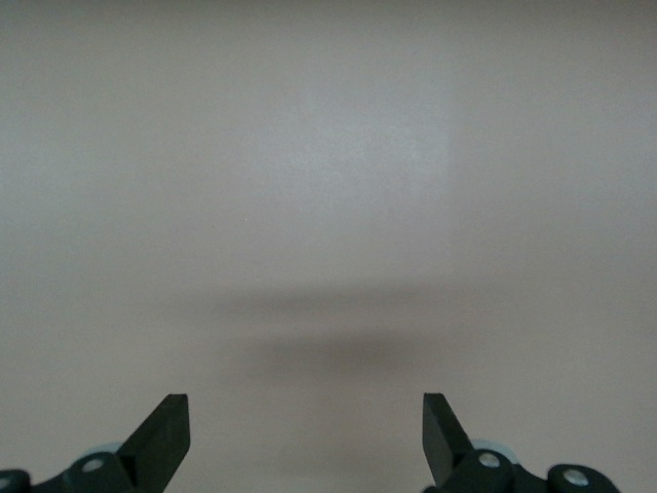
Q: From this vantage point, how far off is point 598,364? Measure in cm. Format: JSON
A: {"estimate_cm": 54.0}
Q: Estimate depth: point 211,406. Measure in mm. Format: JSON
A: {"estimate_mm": 561}
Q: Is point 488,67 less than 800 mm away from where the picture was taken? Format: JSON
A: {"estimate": true}
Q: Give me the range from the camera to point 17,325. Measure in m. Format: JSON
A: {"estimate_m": 0.558}
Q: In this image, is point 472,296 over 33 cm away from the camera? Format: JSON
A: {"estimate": true}
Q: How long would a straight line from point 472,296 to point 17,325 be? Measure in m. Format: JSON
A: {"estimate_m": 0.636}
